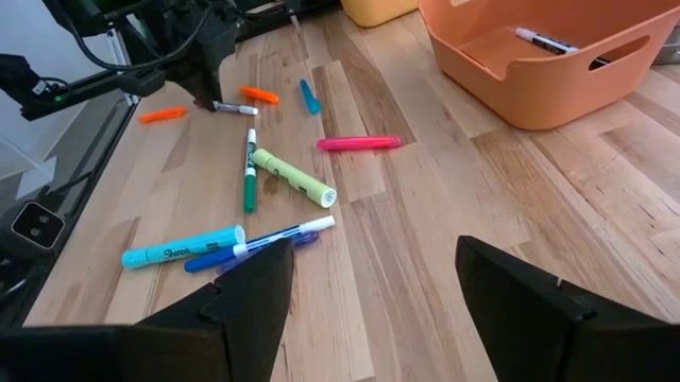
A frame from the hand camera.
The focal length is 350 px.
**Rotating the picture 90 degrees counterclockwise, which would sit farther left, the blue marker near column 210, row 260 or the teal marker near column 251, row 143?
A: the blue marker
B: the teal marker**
B

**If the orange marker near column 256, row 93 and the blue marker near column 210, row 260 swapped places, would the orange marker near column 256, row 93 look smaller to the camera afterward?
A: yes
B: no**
B

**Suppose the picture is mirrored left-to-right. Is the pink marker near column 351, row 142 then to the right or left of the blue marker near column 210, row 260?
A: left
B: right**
A

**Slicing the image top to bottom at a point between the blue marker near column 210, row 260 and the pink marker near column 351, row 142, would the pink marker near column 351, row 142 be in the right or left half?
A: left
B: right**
B

